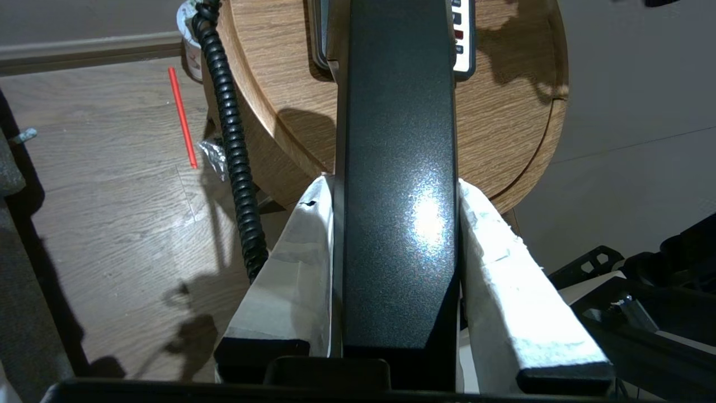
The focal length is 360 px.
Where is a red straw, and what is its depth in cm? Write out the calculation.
Pixel: (172, 71)
Opposite edges: (170, 67), (194, 168)
Size in pixels = √((194 − 170)² + (168 − 67)²) = 104 px
Real size ≈ 24.0 cm
Depth = focal length × real size ÷ size in pixels = 360 × 24.0 ÷ 104 = 83.1 cm
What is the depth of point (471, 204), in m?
0.100
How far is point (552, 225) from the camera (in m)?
1.107
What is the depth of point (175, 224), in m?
0.794
